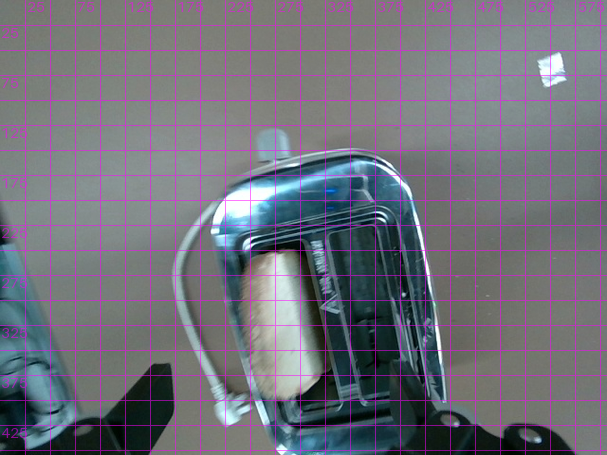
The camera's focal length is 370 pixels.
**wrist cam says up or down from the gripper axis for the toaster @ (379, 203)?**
up

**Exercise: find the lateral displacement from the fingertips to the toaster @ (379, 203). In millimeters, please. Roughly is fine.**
right by 61 mm

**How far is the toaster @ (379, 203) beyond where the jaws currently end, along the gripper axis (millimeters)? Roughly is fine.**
~100 mm

